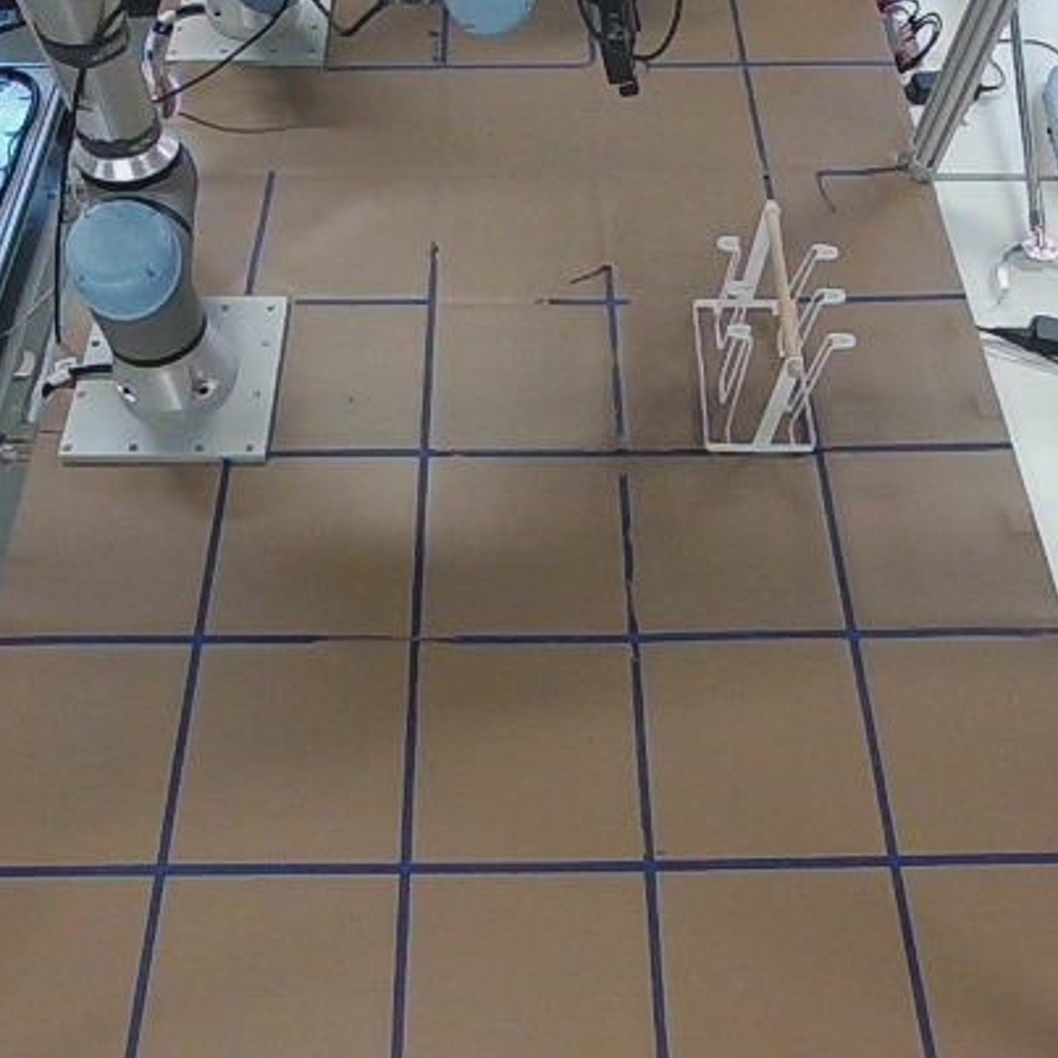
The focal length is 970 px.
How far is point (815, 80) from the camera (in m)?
1.51
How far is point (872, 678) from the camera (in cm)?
103.3
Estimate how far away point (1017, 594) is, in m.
1.08
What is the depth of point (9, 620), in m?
1.07
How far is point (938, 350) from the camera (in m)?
1.25
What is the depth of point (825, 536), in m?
1.12
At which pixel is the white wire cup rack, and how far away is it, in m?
(757, 371), 1.225 m
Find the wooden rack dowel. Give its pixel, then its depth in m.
(794, 368), 1.029 m
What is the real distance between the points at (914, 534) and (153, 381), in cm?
91.1
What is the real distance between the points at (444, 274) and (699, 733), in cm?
69.7
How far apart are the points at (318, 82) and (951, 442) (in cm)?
107.3
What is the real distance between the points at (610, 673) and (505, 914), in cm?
26.4
